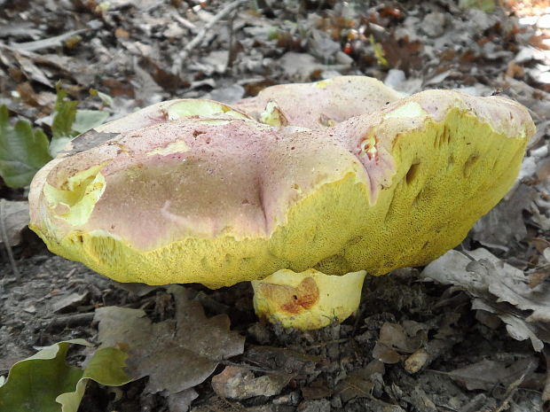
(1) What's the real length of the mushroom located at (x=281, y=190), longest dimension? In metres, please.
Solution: about 0.146m
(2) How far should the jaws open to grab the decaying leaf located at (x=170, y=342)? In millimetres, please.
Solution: about 39mm
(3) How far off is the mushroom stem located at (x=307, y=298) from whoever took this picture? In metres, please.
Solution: about 0.272m
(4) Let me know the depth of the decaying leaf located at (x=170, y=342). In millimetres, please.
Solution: about 279mm
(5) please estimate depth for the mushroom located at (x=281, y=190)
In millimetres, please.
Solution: about 212mm
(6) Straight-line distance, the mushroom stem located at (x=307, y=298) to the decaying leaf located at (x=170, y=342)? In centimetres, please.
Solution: about 5.5cm
